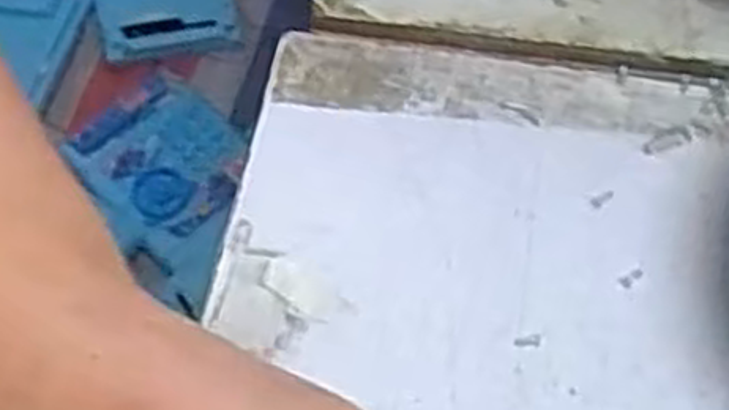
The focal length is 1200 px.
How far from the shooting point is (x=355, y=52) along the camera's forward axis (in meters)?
0.37

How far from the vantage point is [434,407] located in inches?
12.40

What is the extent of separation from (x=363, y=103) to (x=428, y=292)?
0.218ft

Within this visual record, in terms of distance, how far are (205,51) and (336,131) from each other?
0.86 metres

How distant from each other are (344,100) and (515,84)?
0.171 ft

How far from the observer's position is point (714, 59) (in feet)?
1.17

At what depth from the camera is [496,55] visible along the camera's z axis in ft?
1.21

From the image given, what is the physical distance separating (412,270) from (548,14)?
0.09 metres

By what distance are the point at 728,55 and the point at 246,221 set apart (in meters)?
0.15

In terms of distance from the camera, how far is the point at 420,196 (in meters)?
0.35

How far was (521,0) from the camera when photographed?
1.206 ft

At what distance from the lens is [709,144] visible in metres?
0.35

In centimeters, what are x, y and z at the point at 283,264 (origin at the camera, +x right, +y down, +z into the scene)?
(-2.2, 1.6, 33.6)

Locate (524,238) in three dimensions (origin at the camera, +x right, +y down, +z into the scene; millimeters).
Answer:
(45, 10, 337)

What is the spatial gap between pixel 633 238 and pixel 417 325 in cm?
6.6

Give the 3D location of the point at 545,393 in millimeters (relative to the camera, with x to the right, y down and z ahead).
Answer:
(48, 50, 315)

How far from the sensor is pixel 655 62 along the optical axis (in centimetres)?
35.8

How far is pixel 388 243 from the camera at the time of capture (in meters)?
0.34
